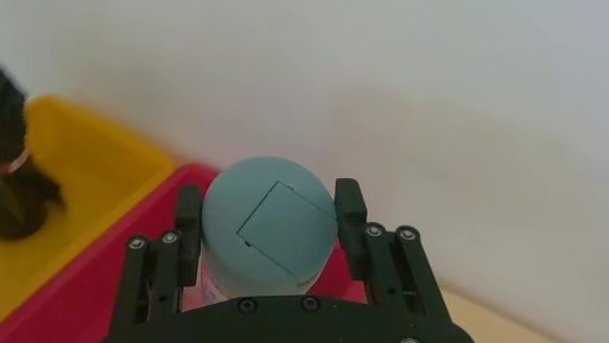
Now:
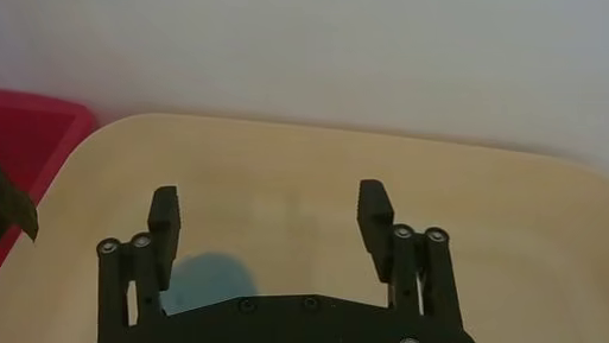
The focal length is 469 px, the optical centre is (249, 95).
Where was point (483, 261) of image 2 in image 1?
out of view
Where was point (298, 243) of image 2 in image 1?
out of view
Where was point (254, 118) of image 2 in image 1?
[547, 335]
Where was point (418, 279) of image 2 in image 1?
on the gripper
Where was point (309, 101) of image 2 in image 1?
out of view
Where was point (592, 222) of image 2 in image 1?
out of view
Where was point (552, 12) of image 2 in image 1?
out of view
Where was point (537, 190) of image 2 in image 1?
out of view
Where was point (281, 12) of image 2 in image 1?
out of view
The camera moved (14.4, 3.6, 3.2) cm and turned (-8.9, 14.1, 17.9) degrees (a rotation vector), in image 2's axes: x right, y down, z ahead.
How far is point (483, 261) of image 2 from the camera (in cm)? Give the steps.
Match in image 1: out of view, so can't triangulate
Depth ≈ 32.1 cm
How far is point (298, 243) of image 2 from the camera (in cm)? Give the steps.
Match in image 1: out of view, so can't triangulate
Depth ≈ 33.4 cm
